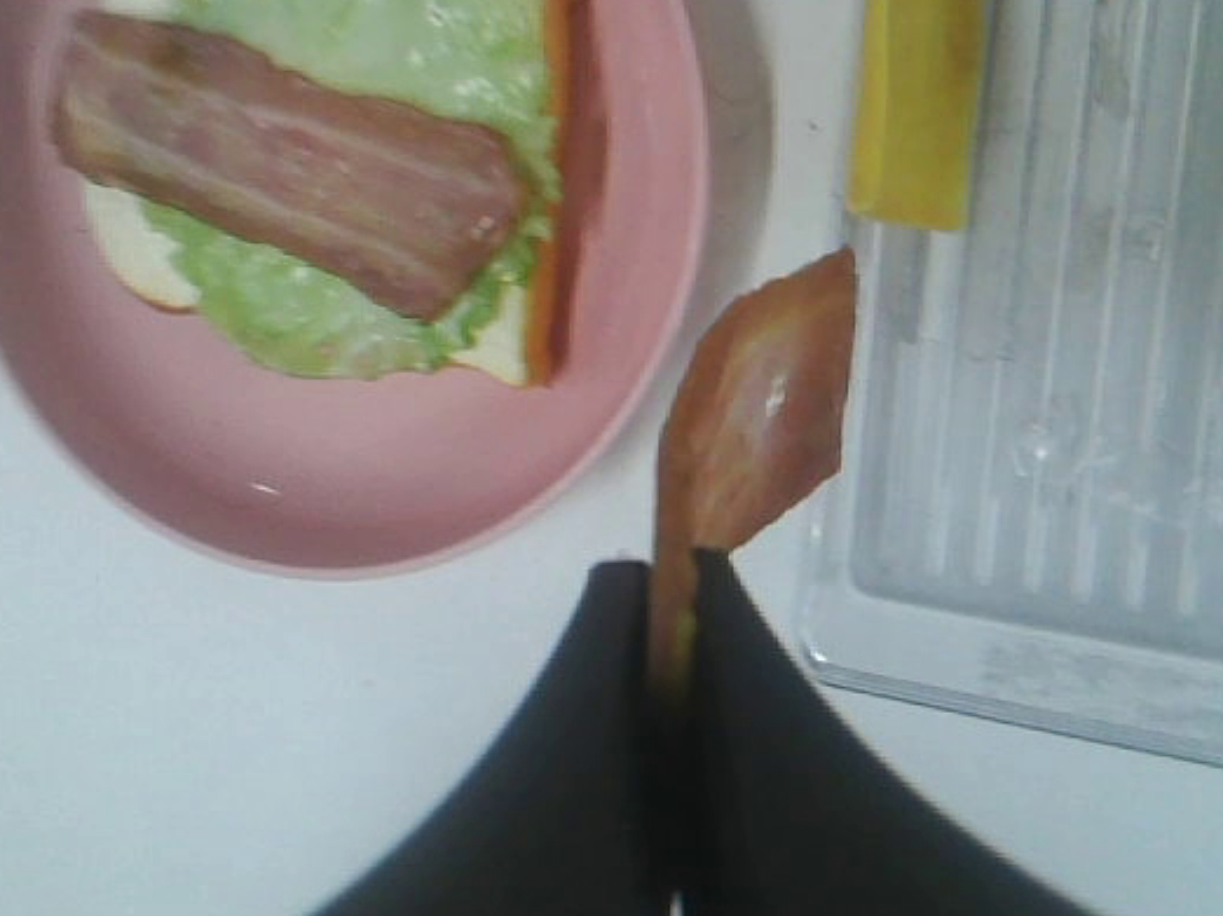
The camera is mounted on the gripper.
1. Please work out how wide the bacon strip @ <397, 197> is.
4.1 cm
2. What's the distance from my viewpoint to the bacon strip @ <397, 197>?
27.9 cm
